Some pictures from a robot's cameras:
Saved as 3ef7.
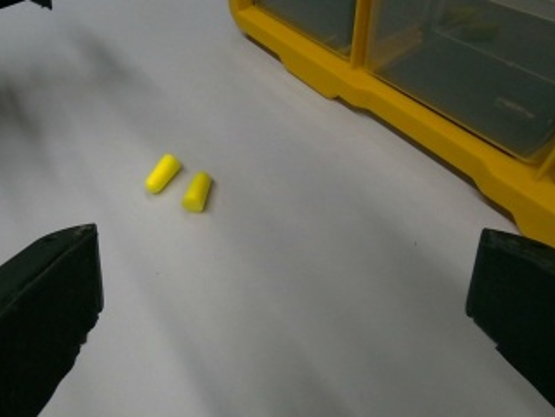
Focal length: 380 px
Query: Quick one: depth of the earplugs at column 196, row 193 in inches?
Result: 8.3 inches
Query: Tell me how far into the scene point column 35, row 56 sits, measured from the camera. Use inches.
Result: 13.2 inches
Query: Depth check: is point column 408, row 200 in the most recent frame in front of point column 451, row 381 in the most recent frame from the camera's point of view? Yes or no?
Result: no
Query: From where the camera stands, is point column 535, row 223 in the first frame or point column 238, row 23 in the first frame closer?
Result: point column 535, row 223 in the first frame
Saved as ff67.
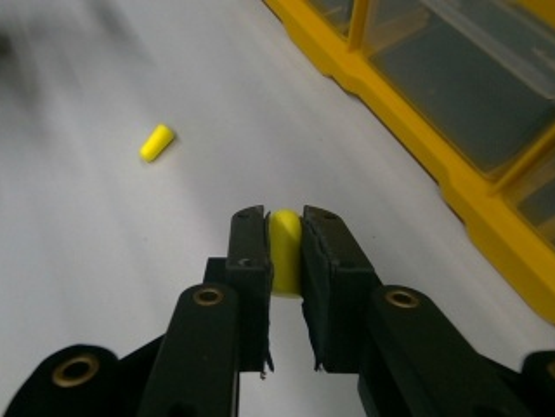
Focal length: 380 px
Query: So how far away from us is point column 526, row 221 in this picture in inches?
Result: 7.5 inches
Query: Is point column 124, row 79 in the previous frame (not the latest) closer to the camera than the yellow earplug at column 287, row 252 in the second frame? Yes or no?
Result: no
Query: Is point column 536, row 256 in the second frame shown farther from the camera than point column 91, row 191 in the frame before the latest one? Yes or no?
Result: no
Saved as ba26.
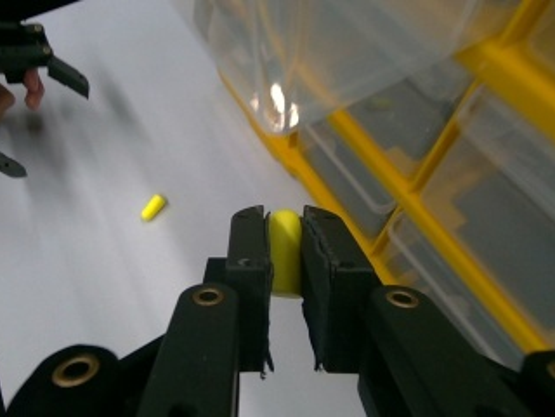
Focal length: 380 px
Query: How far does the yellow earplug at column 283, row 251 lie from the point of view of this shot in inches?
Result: 3.6 inches
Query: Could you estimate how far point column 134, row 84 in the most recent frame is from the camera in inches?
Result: 16.6 inches
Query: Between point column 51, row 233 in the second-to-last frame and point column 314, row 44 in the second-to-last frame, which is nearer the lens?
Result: point column 51, row 233 in the second-to-last frame
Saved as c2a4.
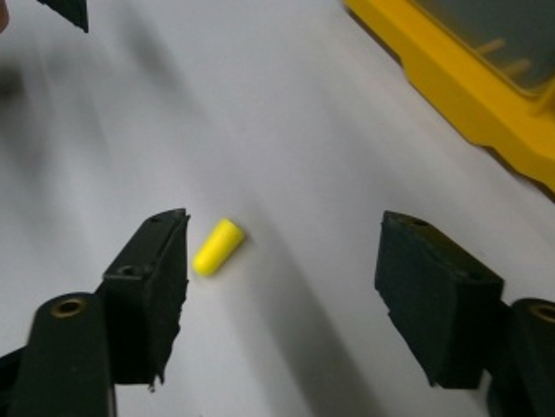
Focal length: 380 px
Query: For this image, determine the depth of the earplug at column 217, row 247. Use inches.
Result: 6.1 inches
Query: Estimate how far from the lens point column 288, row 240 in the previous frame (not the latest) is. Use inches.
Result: 3.6 inches
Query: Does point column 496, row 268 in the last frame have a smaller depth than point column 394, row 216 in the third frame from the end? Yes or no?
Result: yes
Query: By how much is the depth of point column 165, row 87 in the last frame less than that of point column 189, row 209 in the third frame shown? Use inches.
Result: 5.1 inches
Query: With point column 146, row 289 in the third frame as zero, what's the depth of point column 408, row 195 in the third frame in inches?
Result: -3.6 inches
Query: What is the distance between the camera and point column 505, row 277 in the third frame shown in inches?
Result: 7.2 inches
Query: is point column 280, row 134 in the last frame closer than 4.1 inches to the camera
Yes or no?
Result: no
